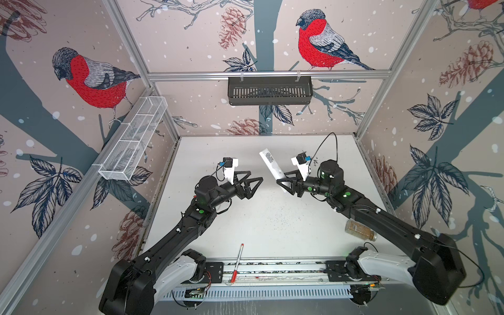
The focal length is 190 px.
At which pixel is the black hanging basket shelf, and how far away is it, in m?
(242, 91), 0.977 m
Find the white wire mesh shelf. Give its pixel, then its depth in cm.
(141, 121), 88.3 cm
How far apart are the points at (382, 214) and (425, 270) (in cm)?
13.7
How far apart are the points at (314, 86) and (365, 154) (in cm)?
54.2
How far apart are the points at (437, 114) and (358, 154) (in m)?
0.481
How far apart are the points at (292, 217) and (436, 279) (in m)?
0.544
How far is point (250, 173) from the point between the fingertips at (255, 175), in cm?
5.0
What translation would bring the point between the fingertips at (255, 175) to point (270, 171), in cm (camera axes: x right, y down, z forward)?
5.5, -1.5, -0.6
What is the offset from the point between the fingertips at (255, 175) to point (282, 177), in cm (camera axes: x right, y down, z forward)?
10.2, 0.7, 0.0
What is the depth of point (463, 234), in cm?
61.6
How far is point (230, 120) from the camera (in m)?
1.227
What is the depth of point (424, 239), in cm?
43.2
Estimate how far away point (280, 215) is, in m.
0.903
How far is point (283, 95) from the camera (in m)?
1.097
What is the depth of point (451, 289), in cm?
40.4
